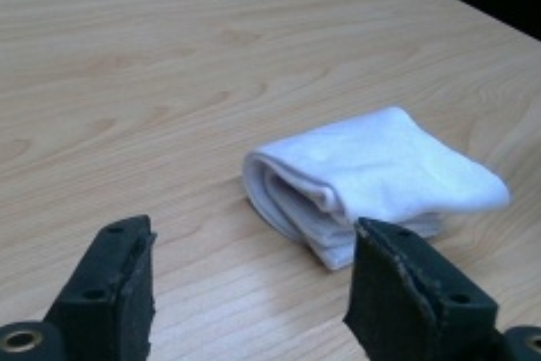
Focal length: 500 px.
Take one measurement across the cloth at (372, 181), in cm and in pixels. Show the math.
Physical span ~ 9.7 cm
Edges: (265, 219), (456, 152)
Span in pixels = sqrt((456 - 265)**2 + (219 - 152)**2) = 202 px
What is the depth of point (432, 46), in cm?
44.4
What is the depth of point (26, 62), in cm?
31.8
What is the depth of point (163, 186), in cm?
25.6
